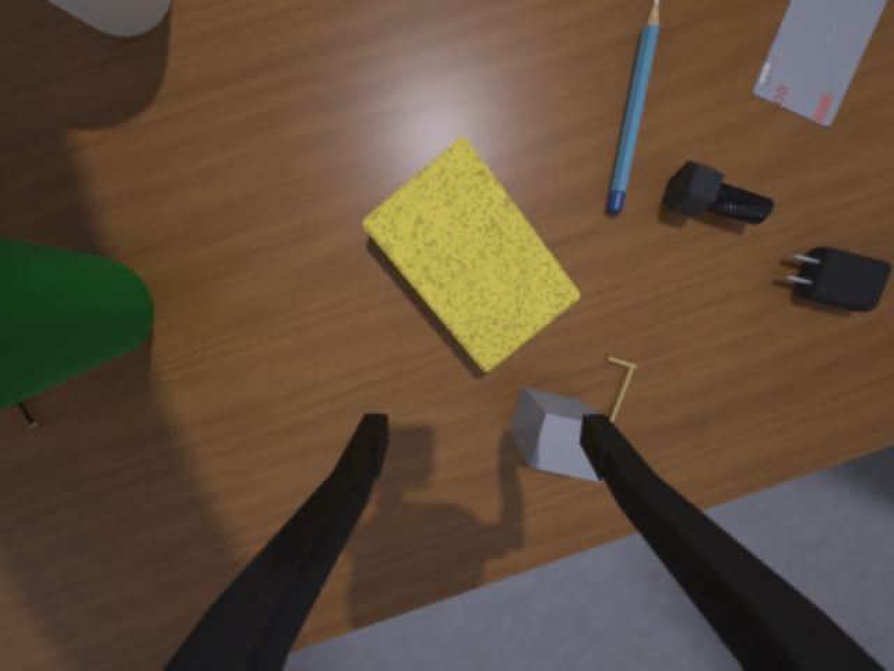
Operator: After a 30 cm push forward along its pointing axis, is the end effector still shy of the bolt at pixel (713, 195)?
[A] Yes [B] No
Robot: [B]
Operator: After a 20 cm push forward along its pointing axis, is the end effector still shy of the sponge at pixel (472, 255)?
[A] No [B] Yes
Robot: [A]
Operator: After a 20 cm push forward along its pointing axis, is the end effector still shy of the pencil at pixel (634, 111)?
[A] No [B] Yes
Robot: [A]
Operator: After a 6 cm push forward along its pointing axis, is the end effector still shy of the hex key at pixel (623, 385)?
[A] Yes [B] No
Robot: [A]
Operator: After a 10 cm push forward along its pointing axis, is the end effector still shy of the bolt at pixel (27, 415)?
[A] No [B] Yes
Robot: [A]
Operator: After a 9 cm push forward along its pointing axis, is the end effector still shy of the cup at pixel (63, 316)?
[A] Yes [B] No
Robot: [B]
